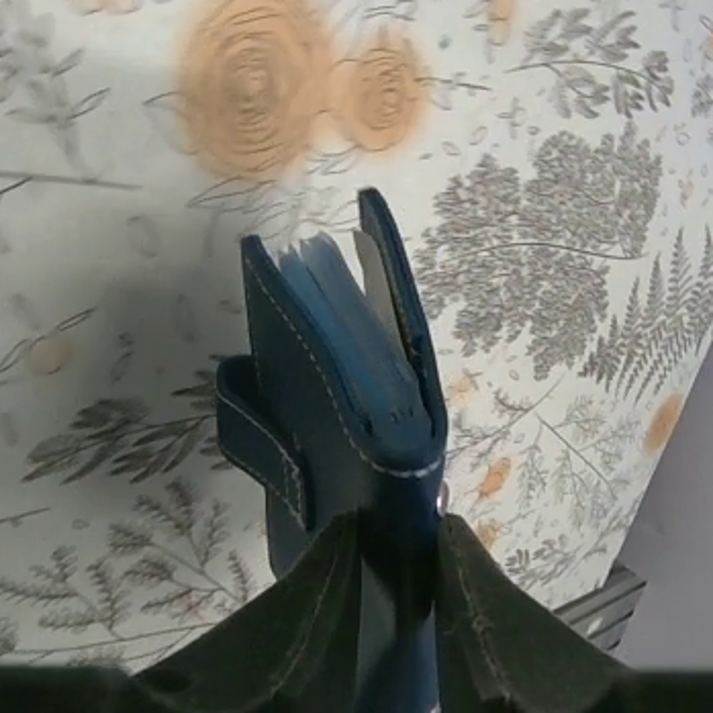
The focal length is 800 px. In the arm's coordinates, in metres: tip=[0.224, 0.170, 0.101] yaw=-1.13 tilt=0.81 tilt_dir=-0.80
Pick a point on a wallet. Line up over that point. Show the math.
Wallet: at (334, 405)
Where the gripper would land: (299, 464)
Gap right in the image ≈ -0.005 m, after correcting for the viewing angle (in raw pixels, the point is right of the landing spot)
Gap up in the image ≈ 0.027 m
Image right, in the arm's axes = (cos(yaw), sin(yaw)) = (cos(-1.13), sin(-1.13)) = (0.427, -0.904)
Image up, in the arm's axes = (-sin(yaw), cos(yaw)) = (0.904, 0.427)
Move = gap right × image right + gap up × image up = -0.005 × (0.427, -0.904) + 0.027 × (0.904, 0.427) = (0.022, 0.016) m
Goal = tip + move = (0.224, 0.170) + (0.022, 0.016) = (0.246, 0.186) m
Distance to move = √(0.022² + 0.016²) = 0.027 m
Lined up already (within 0.02 m)? 0.027 ≥ 0.02, so no
